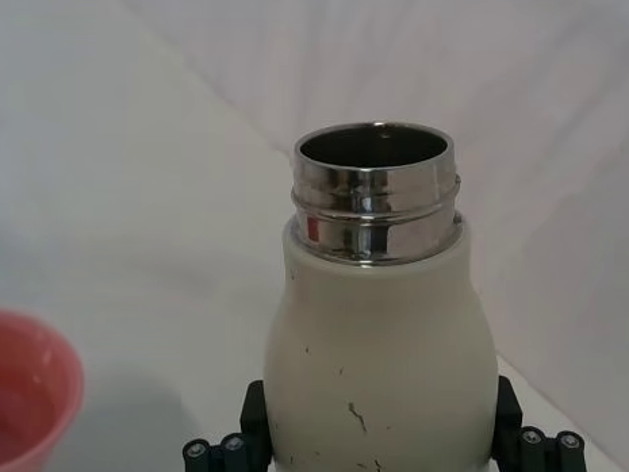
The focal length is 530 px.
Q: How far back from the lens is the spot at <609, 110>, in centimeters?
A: The spot at <609, 110> appears at a camera distance of 38.7 cm.
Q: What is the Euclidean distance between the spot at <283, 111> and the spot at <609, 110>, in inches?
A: As the crow flies, the spot at <283, 111> to the spot at <609, 110> is 13.1 in.
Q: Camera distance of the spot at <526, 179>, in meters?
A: Measured from the camera, the spot at <526, 179> is 0.440 m away.
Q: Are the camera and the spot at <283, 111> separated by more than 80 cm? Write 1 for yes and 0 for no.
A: 0
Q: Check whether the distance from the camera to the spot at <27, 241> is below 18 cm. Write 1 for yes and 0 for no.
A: 0
